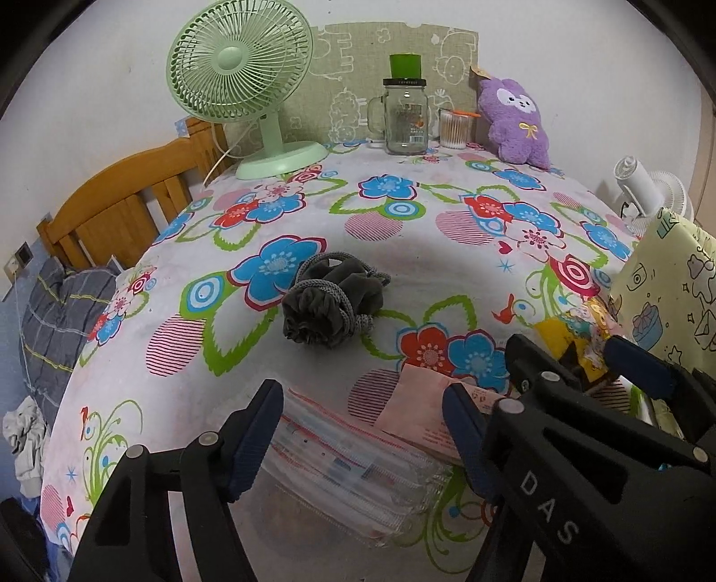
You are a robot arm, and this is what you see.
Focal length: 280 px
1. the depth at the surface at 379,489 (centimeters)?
Looks like 10.4cm.
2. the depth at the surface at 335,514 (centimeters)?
Looks like 9.7cm.
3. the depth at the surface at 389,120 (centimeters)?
Looks like 36.8cm.
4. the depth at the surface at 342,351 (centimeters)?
Looks like 15.7cm.
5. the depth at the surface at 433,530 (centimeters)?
Looks like 8.8cm.
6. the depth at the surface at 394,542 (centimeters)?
Looks like 8.6cm.
